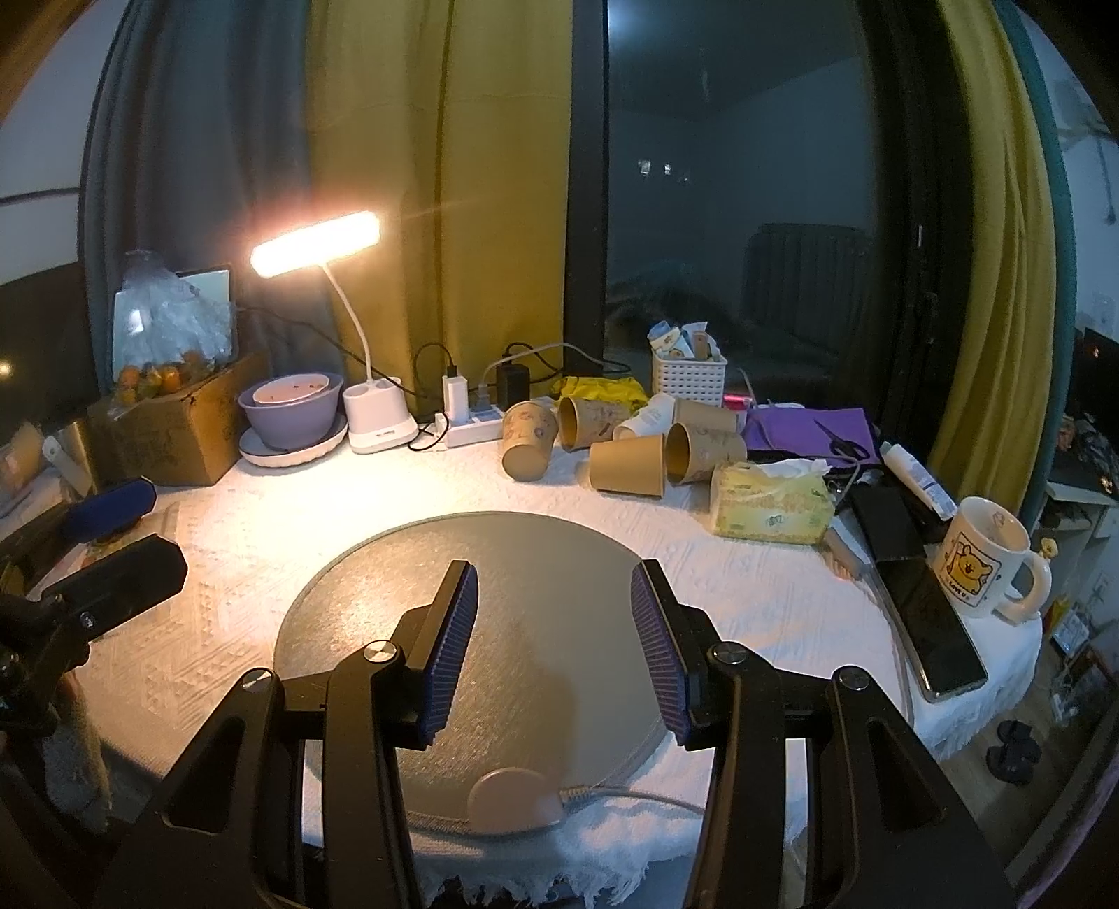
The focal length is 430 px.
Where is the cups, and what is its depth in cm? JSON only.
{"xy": [628, 466], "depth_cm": 44.9}
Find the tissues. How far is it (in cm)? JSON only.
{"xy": [770, 505], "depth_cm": 36.9}
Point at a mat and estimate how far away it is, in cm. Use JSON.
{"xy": [490, 560], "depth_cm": 37.3}
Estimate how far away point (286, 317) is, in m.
0.561
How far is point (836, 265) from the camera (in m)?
0.796
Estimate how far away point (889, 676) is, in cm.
21.9
